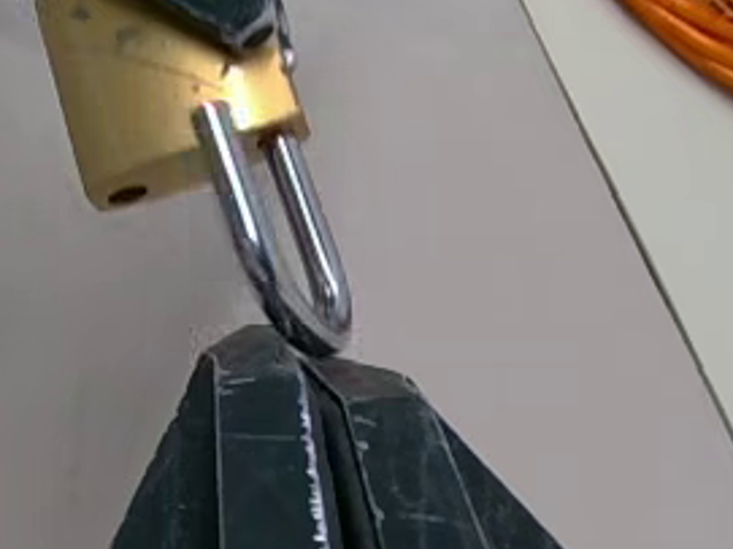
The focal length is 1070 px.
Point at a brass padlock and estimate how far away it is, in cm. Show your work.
Location: (133, 74)
Endpoints: (59, 102), (276, 42)
Size in the image = √((276 - 59)² + (102 - 42)²) = 225 px
Real size ≈ 2.1 cm
Distance = focal length · real size / size in the image = 1070 · 2.1 / 225 = 10.0 cm
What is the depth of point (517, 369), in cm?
28.2
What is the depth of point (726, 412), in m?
0.29
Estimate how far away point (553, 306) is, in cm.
29.8
